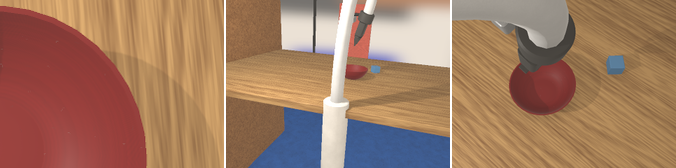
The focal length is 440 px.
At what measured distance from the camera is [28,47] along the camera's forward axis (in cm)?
24.7

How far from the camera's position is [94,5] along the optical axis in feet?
0.96

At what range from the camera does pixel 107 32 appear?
29.3 cm

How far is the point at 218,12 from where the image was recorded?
322 mm

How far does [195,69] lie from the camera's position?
313 millimetres
